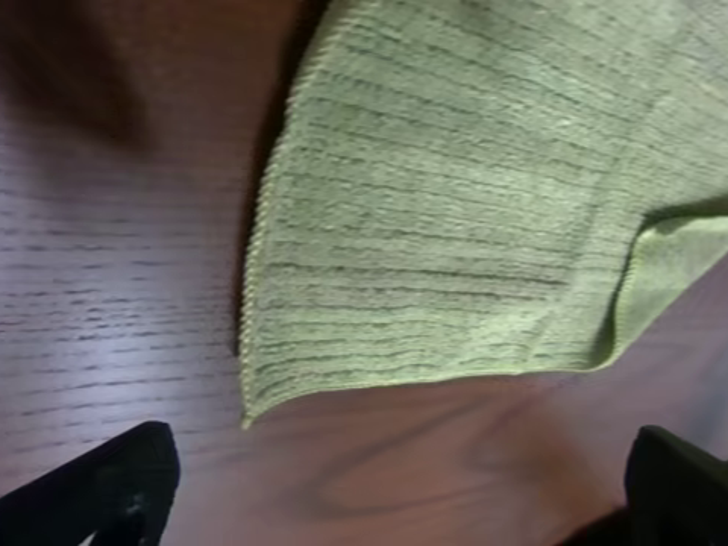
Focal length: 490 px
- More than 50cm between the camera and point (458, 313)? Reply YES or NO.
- NO
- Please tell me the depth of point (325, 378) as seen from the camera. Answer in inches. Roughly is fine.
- 8in
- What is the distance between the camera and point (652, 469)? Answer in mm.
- 83mm
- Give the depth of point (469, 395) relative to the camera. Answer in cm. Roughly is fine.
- 24cm
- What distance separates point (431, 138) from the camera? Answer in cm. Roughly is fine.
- 16cm
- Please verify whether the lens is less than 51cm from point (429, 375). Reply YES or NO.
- YES
